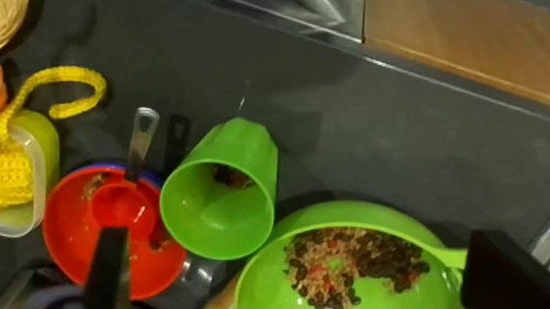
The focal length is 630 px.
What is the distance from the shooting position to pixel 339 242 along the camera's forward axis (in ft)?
1.887

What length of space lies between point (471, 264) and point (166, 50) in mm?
412

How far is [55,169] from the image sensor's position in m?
0.563

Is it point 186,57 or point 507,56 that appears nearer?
point 186,57

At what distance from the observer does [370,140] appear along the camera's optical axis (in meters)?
0.543

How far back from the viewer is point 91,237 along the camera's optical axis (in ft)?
2.005

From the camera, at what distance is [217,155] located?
1.497ft

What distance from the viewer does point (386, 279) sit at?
1.925 ft

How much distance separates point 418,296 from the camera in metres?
0.575

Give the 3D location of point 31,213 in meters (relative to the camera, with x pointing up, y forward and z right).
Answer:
(-0.055, 0.565, -0.229)

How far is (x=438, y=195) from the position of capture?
554mm

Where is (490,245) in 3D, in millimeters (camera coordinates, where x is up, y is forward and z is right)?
(-22, 156, 50)

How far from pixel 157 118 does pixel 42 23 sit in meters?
0.141

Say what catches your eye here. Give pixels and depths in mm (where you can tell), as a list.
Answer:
- red scoop (122,203): 578 mm
- smooth red dish (68,242): 594 mm
- clear tub (13,217)
- green cup (225,215): 521 mm
- bench (388,118): 532 mm

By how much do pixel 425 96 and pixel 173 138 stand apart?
21.6cm

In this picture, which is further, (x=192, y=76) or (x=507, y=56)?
(x=507, y=56)

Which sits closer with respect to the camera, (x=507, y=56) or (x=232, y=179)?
(x=232, y=179)

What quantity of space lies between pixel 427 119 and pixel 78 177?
0.301 metres
